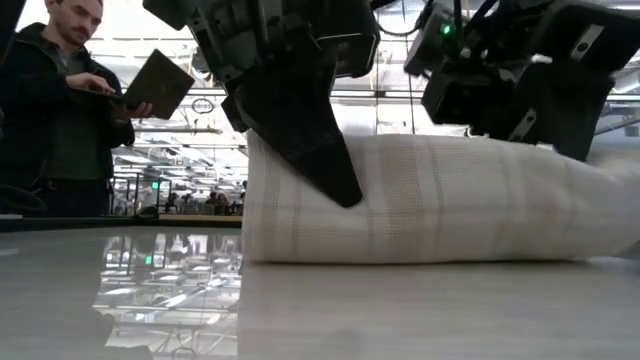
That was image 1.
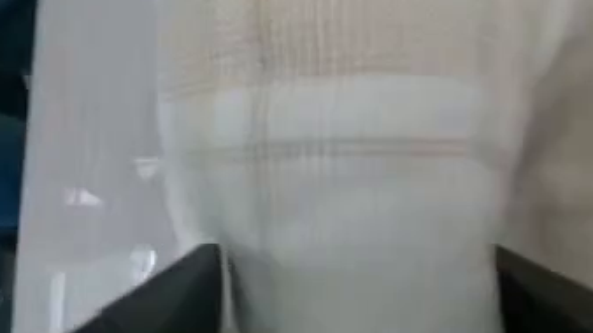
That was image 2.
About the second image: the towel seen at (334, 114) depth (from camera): 9cm
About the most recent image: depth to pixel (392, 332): 9cm
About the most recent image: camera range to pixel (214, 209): 10cm
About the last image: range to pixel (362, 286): 9cm
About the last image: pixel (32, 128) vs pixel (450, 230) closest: Pixel (450, 230)
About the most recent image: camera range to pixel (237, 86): 10cm
